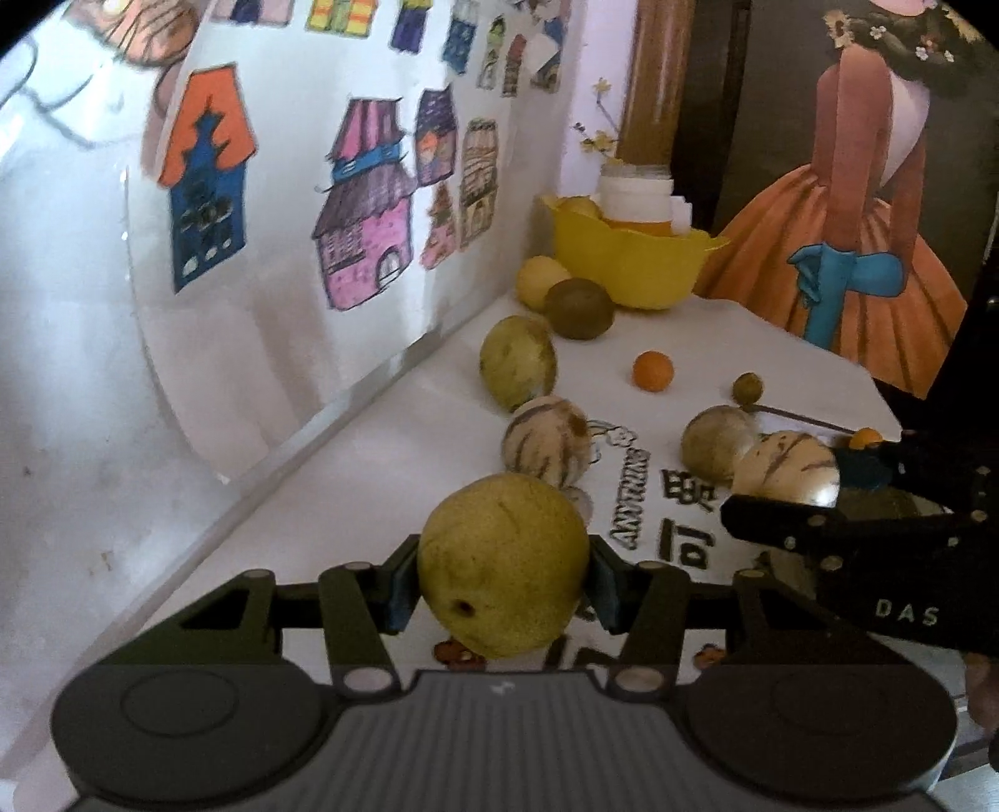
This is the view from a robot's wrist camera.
> Going sideways from the right border of the picture to the striped brown-and-cream round fruit at (546, 443), would the path cross the pale grey-brown round fruit at (719, 435)'s horizontal position?
yes
> Would the pale grey-brown round fruit at (719, 435) survive a crop that discards the left half of the image?
yes
